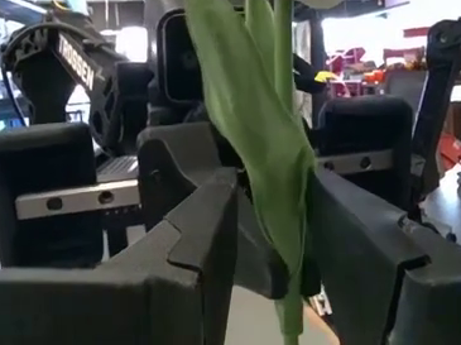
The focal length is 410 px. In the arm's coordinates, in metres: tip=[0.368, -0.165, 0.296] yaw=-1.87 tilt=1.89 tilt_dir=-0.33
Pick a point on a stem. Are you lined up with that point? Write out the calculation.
Stem: at (282, 3)
Going straight down, the gripper lands at: (279, 244)
Gap right in the picture ≈ 0.006 m
Gap up in the picture ≈ -0.005 m, after correcting for the viewing angle (in raw pixels, the point is above the landing spot)
Picture right, in the arm's axes = (cos(yaw), sin(yaw)) = (cos(-1.87), sin(-1.87)) = (-0.295, -0.956)
Picture up, in the arm's axes = (-sin(yaw), cos(yaw)) = (0.956, -0.295)
Move = gap right × picture right + gap up × picture up = 0.006 × (-0.295, -0.956) + (-0.005) × (0.956, -0.295) = (-0.007, -0.004) m
Target = tip + move = (0.368, -0.165) + (-0.007, -0.004) = (0.361, -0.169) m
Length of the move = √((-0.007)² + (-0.004)²) = 0.008 m
Lined up (within 0.02 m)? 0.008 < 0.02, so yes
